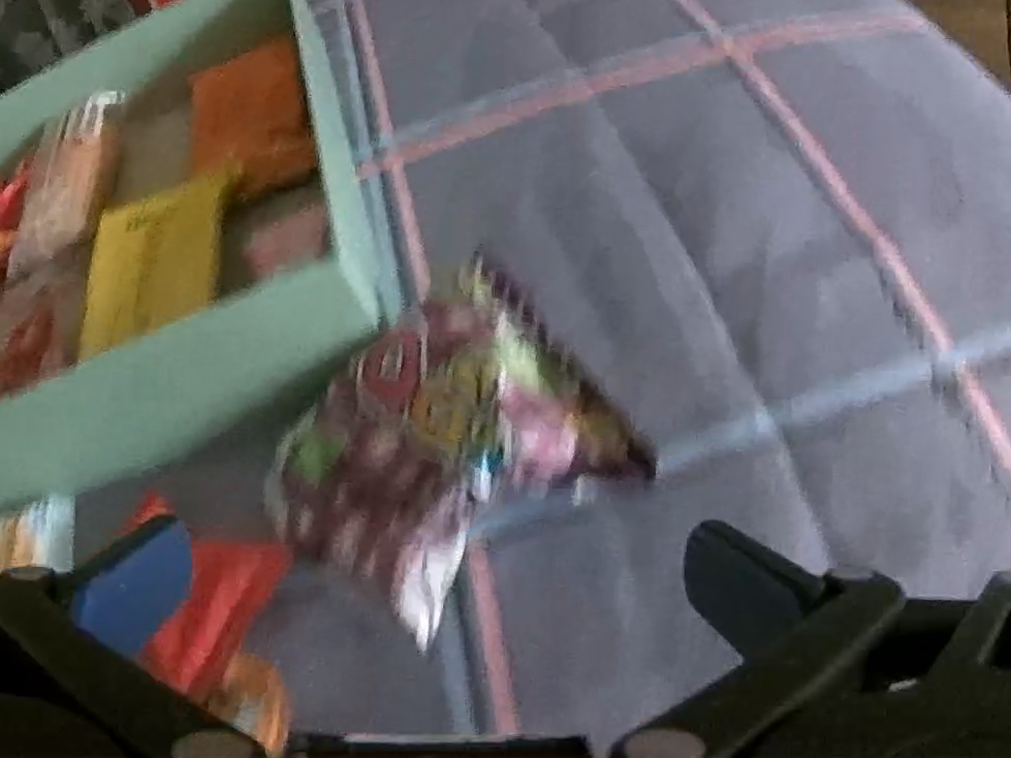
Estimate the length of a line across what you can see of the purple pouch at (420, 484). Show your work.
Real size ≈ 8.0 cm
Edges: (327, 562), (570, 359)
Apparent size = √((570 - 327)² + (562 - 359)²) = 317 px
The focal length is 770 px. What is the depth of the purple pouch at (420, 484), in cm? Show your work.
Depth = focal length · real size / apparent size = 770 · 8.0 / 317 = 19.4 cm
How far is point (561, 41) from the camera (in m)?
0.328
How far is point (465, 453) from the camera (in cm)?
18.2
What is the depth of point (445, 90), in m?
0.329
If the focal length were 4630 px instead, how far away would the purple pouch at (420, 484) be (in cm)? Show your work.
Depth = focal length · real size / apparent size = 4630 · 8.0 / 317 = 116.8 cm
